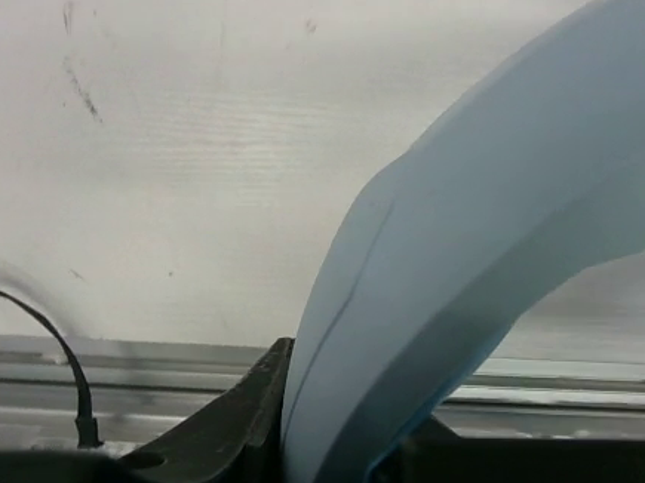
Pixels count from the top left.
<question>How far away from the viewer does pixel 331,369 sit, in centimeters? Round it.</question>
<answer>Around 7 centimeters.</answer>
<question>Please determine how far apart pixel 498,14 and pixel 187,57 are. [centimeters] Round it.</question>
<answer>roughly 12 centimeters</answer>
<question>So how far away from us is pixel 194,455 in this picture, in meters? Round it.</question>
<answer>0.07 meters, roughly.</answer>
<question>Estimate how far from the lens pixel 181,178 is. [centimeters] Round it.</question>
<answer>I'd say 26 centimeters.</answer>
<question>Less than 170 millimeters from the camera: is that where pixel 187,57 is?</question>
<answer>Nope</answer>
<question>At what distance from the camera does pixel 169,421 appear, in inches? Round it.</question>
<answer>About 12 inches from the camera.</answer>
